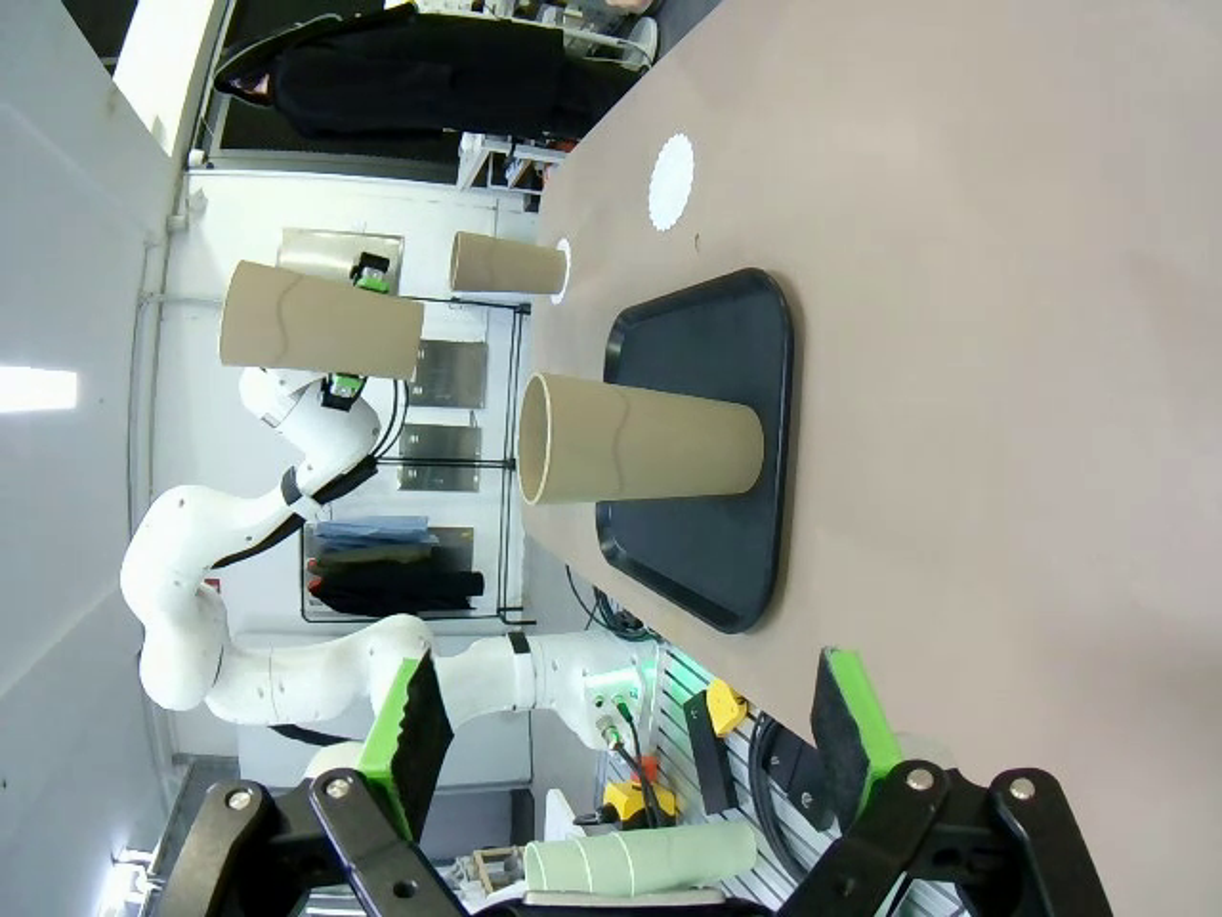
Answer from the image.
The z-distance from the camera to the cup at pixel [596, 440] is 16.6 in.
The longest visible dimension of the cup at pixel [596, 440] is 6.7 in.
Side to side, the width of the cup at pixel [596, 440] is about 2.8 in.
